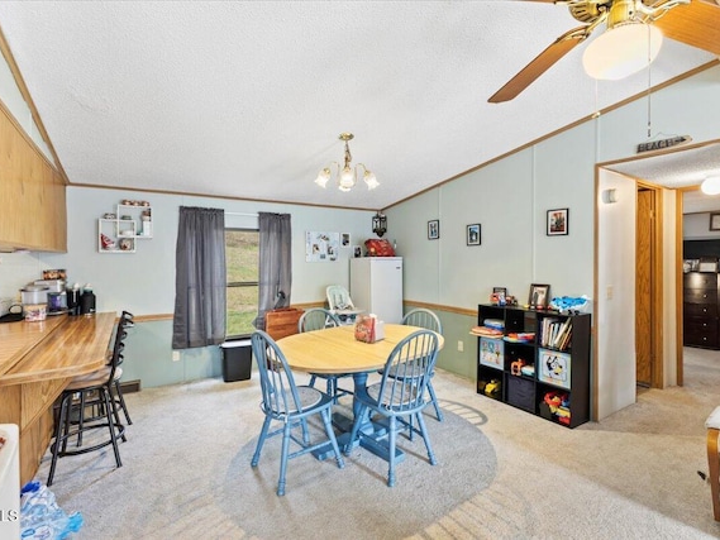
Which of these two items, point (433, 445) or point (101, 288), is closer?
point (433, 445)

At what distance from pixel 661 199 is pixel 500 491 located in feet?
11.6

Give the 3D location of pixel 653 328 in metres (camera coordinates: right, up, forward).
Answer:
(3.14, -0.62, 3.98)

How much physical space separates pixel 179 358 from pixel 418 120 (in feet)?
11.7

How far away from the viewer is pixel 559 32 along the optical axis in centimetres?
211

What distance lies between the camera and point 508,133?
3.35 meters

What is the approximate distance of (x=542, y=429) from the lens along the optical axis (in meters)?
3.01

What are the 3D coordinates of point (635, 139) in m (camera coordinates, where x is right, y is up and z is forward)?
(2.16, 1.02, 2.92)

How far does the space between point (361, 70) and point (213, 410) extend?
10.1 ft

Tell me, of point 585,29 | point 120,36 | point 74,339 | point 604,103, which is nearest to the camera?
point 585,29

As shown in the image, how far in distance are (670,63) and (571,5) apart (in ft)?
5.39

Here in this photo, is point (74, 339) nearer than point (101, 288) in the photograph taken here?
Yes

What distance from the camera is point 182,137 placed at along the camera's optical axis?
9.66 ft

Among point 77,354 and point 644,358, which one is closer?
point 77,354

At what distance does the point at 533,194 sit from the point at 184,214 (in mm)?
3702

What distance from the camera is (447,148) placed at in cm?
361

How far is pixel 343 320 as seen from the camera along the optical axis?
4.91 m

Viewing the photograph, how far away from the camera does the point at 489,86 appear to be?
8.46 feet

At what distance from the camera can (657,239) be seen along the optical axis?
3.93 meters

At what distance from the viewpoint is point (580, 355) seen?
10.3 ft

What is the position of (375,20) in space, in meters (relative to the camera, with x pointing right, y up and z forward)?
(0.08, 1.30, 1.92)

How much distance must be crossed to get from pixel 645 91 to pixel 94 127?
4115 mm

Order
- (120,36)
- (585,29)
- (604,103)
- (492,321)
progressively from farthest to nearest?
(492,321), (604,103), (120,36), (585,29)
